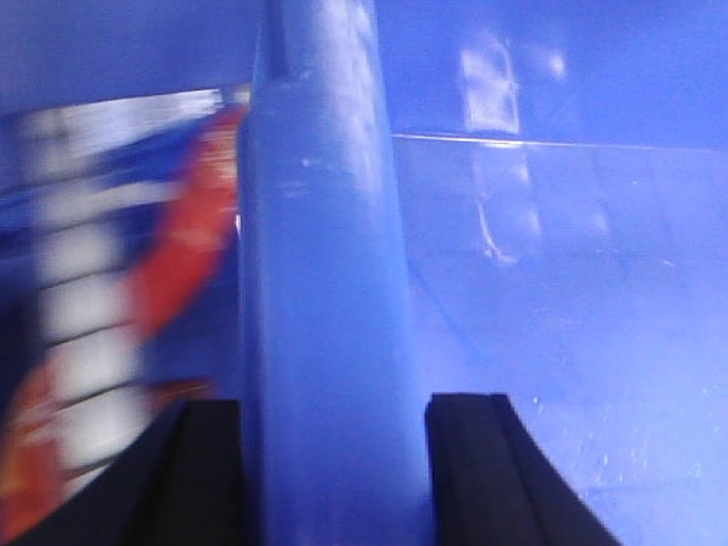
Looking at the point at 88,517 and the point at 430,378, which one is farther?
the point at 430,378

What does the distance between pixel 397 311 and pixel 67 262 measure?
1.070ft

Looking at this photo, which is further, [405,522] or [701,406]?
[701,406]

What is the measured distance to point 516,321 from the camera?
11.96 inches

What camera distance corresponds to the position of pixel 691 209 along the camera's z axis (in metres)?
0.342

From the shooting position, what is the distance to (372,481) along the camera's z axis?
9.0cm

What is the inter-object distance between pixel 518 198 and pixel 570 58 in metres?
0.064

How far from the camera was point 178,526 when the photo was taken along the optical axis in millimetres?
81

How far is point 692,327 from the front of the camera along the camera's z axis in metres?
0.323

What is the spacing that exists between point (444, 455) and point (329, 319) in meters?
0.023

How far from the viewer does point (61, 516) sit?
7.8 centimetres

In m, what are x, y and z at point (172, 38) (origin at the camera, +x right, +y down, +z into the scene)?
(-0.096, -0.118, 0.351)

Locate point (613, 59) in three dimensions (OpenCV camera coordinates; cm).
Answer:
(10.0, -8.6, 29.2)

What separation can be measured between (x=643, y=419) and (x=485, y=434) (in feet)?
0.755

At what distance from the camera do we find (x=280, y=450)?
88 millimetres

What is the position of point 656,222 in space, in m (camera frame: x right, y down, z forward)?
(0.132, -0.023, 0.336)

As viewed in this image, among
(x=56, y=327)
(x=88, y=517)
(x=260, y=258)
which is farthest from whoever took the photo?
(x=56, y=327)

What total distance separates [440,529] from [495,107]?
0.251 m

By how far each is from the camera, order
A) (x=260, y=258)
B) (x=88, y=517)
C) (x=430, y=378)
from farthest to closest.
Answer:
(x=430, y=378) > (x=260, y=258) > (x=88, y=517)

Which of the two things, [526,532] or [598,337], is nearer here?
[526,532]

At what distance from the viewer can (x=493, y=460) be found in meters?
0.091

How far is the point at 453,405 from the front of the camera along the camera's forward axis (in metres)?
0.099
